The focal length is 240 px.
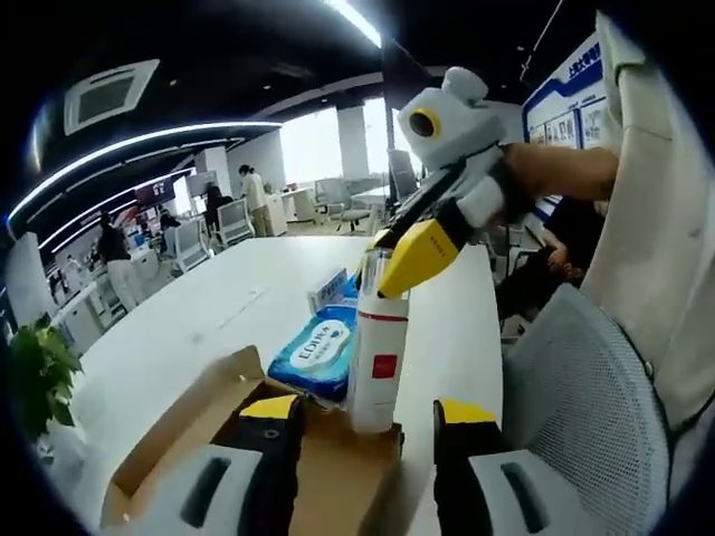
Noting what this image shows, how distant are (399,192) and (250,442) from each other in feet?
3.27

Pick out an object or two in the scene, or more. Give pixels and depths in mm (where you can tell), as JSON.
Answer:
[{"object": "white bottle", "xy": [374, 359], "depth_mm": 128}, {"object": "open cardboard shoe box", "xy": [324, 480]}, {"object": "mesh chair", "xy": [581, 413]}]

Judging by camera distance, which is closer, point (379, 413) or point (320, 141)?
point (379, 413)

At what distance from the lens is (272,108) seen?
336.0 cm

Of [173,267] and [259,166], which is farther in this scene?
[259,166]

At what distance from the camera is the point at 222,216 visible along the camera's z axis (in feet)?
8.10

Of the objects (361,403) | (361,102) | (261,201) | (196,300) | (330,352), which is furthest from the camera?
(361,102)

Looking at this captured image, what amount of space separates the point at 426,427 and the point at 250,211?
3.56 metres

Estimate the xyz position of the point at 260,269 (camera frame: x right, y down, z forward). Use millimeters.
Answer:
(-364, -73, 737)

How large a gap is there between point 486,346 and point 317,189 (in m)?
4.56

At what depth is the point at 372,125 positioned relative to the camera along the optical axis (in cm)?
374.5

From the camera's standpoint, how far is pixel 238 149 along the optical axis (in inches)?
178.83

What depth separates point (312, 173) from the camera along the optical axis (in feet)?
14.56

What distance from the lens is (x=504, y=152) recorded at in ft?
0.43

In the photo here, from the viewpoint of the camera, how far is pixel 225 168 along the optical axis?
447.2 centimetres

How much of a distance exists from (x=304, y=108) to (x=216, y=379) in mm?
5302

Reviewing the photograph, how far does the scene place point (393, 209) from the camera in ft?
3.28

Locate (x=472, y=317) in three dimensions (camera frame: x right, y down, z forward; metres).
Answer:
(0.199, 0.051, 0.421)
